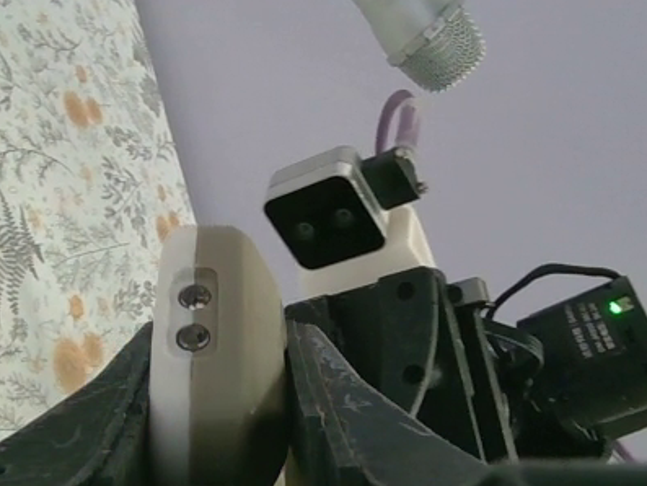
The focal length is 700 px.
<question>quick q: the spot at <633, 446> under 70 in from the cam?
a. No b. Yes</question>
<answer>b. Yes</answer>
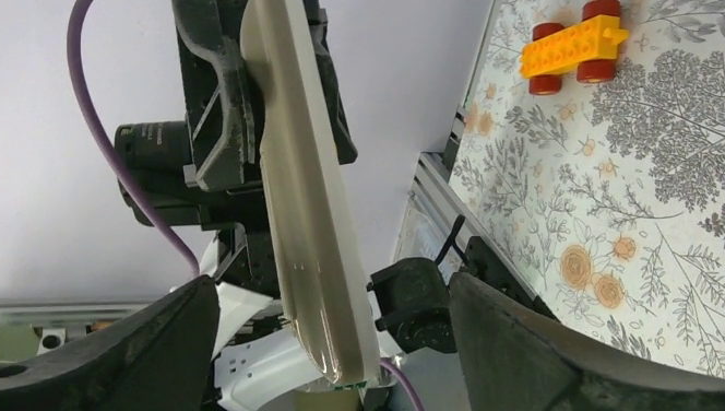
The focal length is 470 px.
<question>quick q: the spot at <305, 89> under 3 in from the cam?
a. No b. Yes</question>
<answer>a. No</answer>
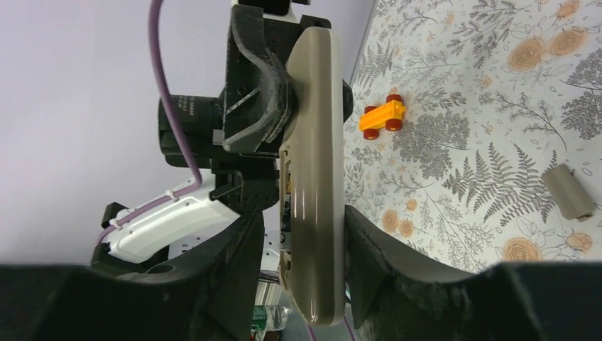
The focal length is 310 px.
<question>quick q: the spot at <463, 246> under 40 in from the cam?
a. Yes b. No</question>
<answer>a. Yes</answer>
